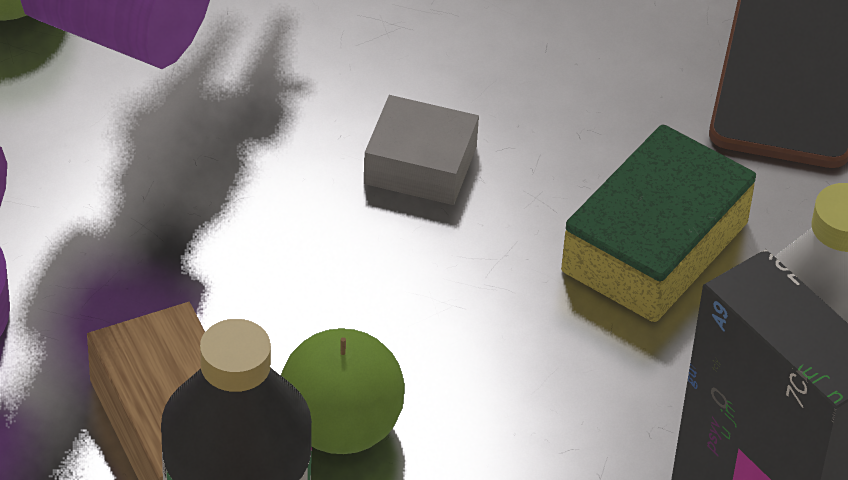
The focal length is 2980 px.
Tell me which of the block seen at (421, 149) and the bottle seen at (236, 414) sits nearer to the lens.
the bottle
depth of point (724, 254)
155cm
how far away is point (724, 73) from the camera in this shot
163cm
